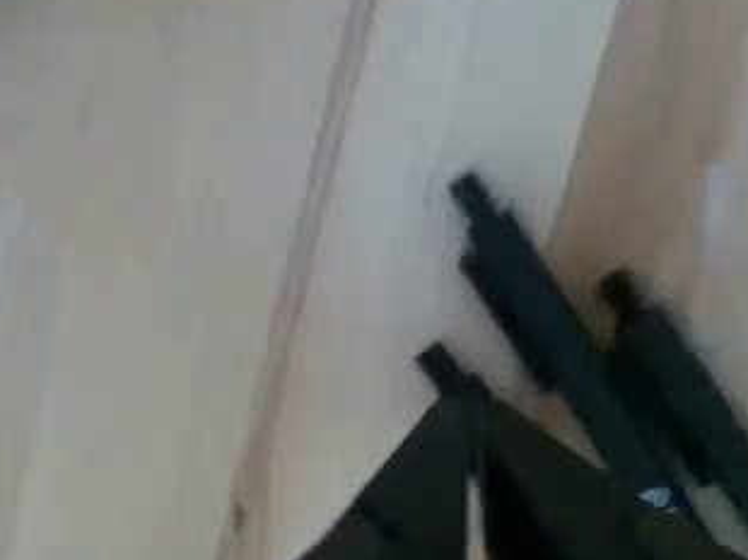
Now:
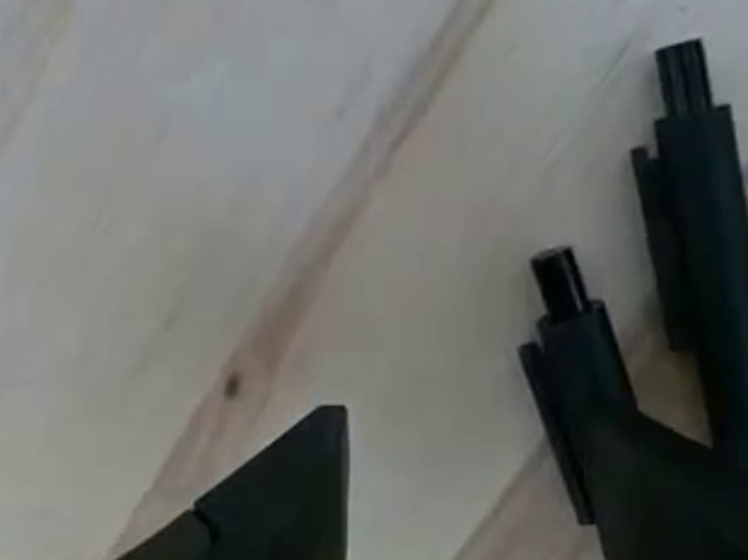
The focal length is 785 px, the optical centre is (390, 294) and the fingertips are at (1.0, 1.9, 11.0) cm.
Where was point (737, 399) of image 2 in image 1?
[597, 418]
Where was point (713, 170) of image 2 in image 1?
[516, 262]
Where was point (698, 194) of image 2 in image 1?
[510, 270]
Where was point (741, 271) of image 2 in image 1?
[566, 325]
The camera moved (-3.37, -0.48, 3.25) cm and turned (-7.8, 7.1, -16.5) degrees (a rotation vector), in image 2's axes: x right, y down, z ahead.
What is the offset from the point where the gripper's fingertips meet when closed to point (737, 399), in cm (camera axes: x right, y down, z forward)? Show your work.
In image 1: (597, 418)
Lens distortion: small
With the camera's turn undone = (597, 418) rotated by (7.8, -7.1, 16.5) degrees = (468, 348)
Parallax in x = 468 - 737 = -269 px
Pixels from centre = 468 - 390 = 78 px
Depth = (focal length × move right - pixels from centre × move ahead) / parallax = (785 × (-3.37) - 78 × 3.25) / (-269) = (-2645.45 - 253.5) / (-269) = -2898.95 / (-269) = 10.8 cm
Right of the camera = (x - centre x) × depth / focal length = (737 - 390) × 10.8 / 785 = 4.8 cm
Down from the camera = (y - centre y) × depth / focal length = (399 - 294) × 10.8 / 785 = 1.4 cm
Offset = (right, down, depth) - fingertips = (4.8, 1.4, 10.8) - (1.0, 1.9, 11.0) = (3.8, -0.5, -0.2) cm
Between the fingers? maybe
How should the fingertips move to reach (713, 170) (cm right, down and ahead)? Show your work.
In image 1: (516, 262)
Lens distortion: small
With the camera's turn undone = (516, 262) rotated by (7.8, -7.1, 16.5) degrees = (439, 180)
Parallax in x = 439 - 713 = -274 px
Pixels from centre = 439 - 390 = 49 px
Depth = (focal length × move right - pixels from centre × move ahead) / parallax = (785 × (-3.37) - 49 × 3.25) / (-274) = (-2645.45 - 159.25) / (-274) = -2804.7 / (-274) = 10.2 cm
Right of the camera = (x - centre x) × depth / focal length = (713 - 390) × 10.2 / 785 = 4.2 cm
Down from the camera = (y - centre y) × depth / focal length = (170 - 294) × 10.2 / 785 = -1.6 cm
Offset = (right, down, depth) - fingertips = (4.2, -1.6, 10.2) - (1.0, 1.9, 11.0) = (3.2, -3.5, -0.8) cm
Between the fingers? no
